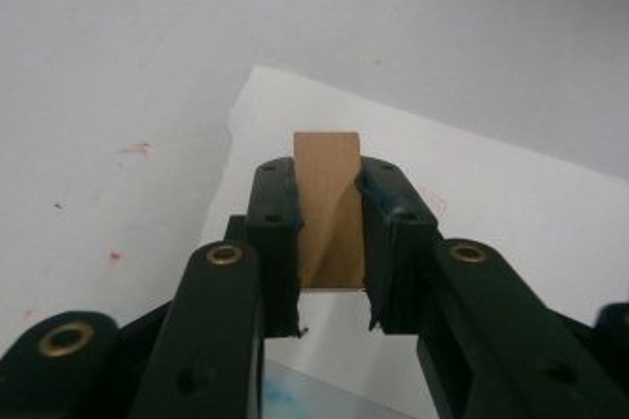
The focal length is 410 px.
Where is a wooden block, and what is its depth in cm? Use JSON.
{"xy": [326, 150], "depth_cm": 10.3}
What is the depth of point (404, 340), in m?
0.137
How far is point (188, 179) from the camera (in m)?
0.157
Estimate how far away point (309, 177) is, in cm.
10.1
